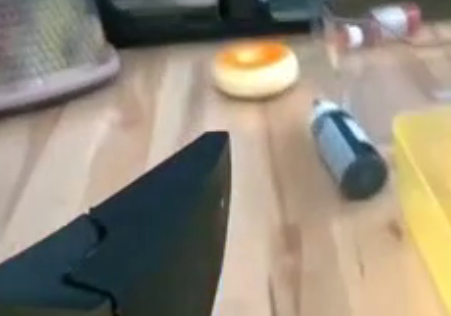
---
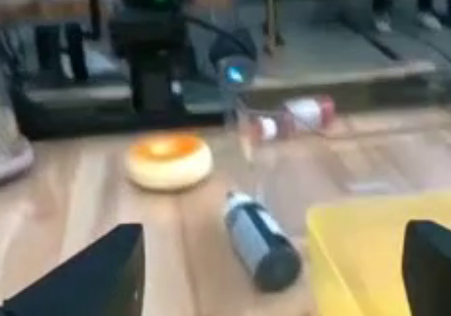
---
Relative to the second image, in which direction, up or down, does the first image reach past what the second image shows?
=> down
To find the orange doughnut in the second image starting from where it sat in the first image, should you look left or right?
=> left
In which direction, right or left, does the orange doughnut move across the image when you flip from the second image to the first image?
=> right
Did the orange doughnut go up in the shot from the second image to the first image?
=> yes
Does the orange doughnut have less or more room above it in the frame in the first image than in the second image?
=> less
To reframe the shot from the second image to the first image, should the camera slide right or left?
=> left
